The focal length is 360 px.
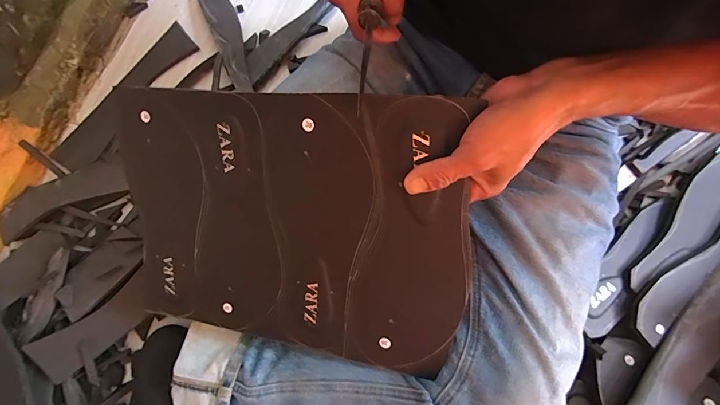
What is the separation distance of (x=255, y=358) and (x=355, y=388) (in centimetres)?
12.3

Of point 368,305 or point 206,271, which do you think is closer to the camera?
point 368,305

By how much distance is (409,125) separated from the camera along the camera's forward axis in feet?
0.909

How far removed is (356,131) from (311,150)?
45mm

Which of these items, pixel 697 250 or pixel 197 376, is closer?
pixel 197 376

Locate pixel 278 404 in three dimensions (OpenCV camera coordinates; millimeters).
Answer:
(-87, 213, 378)

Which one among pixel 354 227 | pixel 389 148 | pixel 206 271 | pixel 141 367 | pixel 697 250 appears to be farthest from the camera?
pixel 697 250

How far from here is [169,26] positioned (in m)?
0.562

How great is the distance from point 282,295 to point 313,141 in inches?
6.32

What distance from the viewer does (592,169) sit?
36.6 cm

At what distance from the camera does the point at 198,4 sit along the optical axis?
1.845 ft

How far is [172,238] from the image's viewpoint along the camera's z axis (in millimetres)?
373

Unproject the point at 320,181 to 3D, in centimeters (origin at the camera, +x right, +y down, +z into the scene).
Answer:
(-3.5, -1.8, 31.1)

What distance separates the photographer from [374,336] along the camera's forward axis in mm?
343

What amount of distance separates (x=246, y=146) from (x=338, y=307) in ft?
0.573

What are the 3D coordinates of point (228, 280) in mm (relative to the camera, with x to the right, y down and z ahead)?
(-141, 83, 377)

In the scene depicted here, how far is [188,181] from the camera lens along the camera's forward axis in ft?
1.136

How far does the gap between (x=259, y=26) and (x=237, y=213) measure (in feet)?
1.200

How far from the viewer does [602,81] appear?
241mm

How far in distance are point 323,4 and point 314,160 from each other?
0.371 metres

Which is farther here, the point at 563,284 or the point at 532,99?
the point at 563,284

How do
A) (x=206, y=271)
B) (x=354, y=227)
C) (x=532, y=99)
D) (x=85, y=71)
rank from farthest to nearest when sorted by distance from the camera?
(x=85, y=71) → (x=206, y=271) → (x=354, y=227) → (x=532, y=99)

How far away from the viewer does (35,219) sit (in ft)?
1.579
